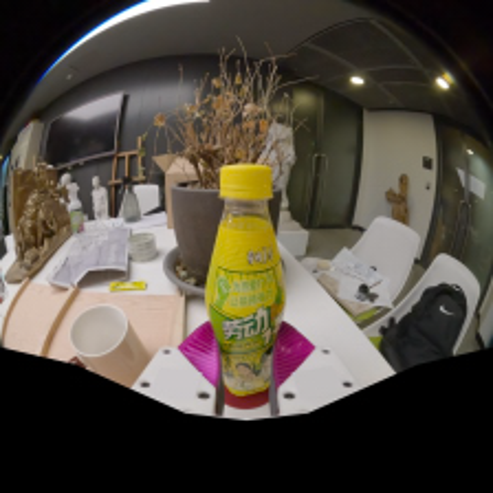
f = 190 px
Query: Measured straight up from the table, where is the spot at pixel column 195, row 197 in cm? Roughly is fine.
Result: 19 cm
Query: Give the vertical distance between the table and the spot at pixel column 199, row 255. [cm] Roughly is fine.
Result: 9 cm
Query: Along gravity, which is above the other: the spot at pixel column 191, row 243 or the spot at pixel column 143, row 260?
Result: the spot at pixel column 191, row 243
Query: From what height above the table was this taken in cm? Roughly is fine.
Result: 24 cm
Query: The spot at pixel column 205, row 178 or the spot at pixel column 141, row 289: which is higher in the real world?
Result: the spot at pixel column 205, row 178
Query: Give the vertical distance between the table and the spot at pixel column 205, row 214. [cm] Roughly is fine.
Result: 16 cm
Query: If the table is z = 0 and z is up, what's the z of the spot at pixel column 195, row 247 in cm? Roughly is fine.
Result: 10 cm
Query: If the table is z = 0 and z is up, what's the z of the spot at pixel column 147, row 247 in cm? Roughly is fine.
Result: 4 cm
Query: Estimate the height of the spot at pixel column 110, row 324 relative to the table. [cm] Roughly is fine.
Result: 6 cm
